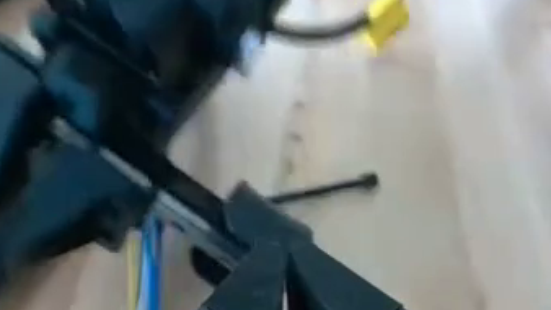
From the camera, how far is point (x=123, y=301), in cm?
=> Approximately 22.5 centimetres
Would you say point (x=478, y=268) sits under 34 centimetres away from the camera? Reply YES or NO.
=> YES
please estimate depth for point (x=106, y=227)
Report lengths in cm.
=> Approximately 17.2 centimetres
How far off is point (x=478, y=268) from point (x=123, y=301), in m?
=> Approximately 0.166 metres
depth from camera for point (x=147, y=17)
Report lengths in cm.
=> Approximately 13.4 centimetres
